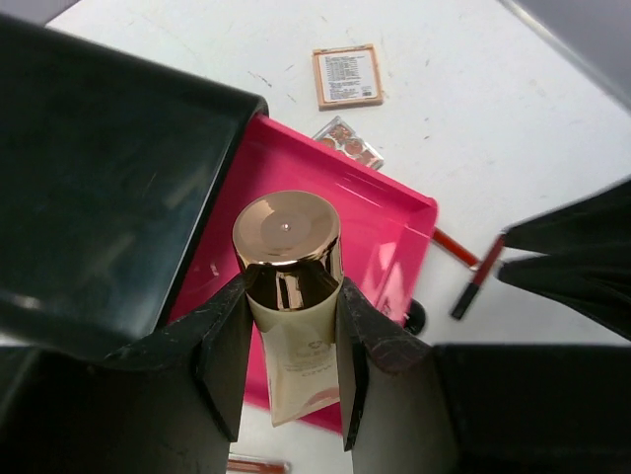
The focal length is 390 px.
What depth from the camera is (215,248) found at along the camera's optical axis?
0.264 metres

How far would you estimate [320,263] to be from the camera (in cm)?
11.5

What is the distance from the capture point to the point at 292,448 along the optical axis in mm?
363

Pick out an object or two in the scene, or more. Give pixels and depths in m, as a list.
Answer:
- tan tube (291,327): 0.130 m

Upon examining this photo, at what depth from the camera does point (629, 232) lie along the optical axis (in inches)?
6.19

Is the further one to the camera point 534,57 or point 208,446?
point 534,57

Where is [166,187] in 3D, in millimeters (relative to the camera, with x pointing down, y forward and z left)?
(-30, 220, 81)

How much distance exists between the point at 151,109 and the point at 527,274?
21.9 cm

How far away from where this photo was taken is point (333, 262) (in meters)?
0.120

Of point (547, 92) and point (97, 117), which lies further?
point (547, 92)

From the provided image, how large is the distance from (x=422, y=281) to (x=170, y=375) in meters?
0.360

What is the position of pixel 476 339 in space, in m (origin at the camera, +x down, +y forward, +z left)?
(0.098, 0.383, -0.168)

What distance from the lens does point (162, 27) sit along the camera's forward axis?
446mm

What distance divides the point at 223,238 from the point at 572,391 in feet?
0.815

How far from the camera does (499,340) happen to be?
15.07 inches

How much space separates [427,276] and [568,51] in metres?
0.325

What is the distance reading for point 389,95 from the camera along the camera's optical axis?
0.433m

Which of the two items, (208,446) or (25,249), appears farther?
(25,249)
